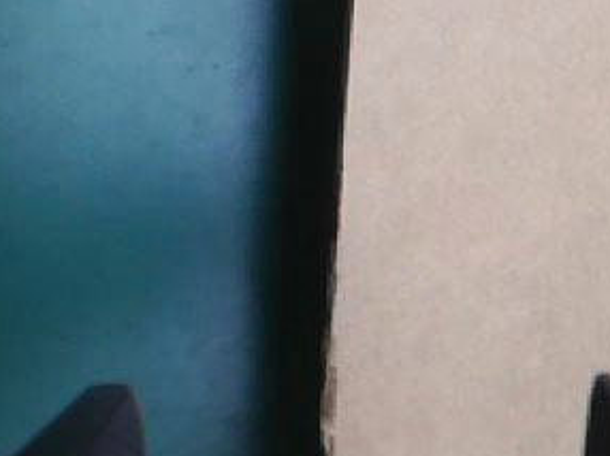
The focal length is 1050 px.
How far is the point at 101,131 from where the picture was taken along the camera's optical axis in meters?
0.18

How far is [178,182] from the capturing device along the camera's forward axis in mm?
186

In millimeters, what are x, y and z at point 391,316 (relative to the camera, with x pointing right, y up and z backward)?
(17, -17, -203)

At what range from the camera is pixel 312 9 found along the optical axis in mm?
190

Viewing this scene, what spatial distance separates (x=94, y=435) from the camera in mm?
103

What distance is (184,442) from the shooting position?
0.19 meters

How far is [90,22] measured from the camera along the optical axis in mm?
176

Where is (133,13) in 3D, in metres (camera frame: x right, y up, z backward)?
(-0.029, 0.036, -0.179)

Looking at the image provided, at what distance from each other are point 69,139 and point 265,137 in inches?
1.36

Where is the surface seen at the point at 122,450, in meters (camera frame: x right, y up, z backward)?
(-0.018, -0.022, -0.109)

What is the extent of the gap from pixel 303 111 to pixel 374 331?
44 mm

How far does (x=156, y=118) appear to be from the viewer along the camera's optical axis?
18.3 centimetres

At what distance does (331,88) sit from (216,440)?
6.8 cm

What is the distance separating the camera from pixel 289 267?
7.73 inches

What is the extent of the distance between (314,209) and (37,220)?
0.163 feet

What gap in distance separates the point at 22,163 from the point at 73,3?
1.09 inches

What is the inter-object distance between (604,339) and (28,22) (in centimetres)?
13.3

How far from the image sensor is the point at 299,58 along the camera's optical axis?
191 millimetres
